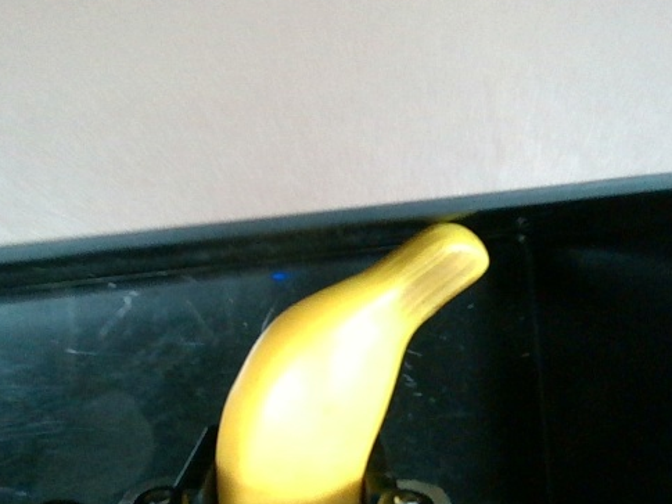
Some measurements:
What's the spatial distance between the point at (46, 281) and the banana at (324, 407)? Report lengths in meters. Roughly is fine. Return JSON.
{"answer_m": 0.14}
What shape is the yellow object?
It is curved and plump, narrowing to a blunt, rounded tip.
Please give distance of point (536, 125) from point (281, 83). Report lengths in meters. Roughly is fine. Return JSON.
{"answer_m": 0.11}
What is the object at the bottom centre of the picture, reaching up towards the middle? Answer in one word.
Banana
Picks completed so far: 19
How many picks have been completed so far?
19 picks
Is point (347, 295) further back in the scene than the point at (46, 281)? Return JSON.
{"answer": false}
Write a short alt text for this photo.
Yellow fruit above a scuffed black surface
